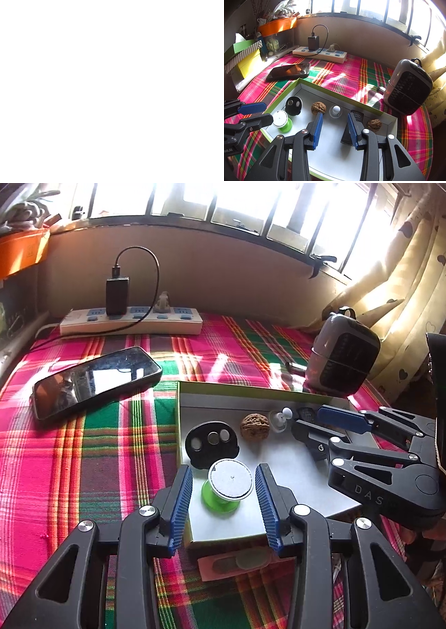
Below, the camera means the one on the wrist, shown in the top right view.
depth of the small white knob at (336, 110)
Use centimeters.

It's 14.9 cm away.

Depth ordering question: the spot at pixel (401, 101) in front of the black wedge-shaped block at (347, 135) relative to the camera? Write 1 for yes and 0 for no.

0

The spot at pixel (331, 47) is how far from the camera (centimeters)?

Its depth is about 33.2 cm.

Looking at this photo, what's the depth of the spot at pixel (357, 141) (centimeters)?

Somewhere near 6.9 cm.

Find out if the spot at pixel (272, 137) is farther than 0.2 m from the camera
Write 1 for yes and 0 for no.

0

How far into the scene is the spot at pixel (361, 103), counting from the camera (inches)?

Approximately 6.2 in.

